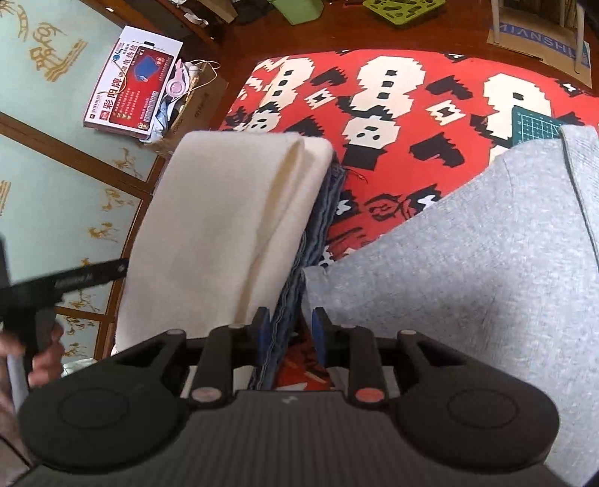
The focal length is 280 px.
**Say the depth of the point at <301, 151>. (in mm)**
164 millimeters.

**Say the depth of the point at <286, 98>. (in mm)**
281 millimeters.

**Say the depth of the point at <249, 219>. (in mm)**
164 millimeters.

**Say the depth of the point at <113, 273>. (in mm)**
215 millimeters.

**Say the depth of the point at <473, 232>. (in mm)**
156 millimeters.

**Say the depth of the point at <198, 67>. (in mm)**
1089 millimeters.

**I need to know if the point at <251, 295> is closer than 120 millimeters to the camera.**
No.

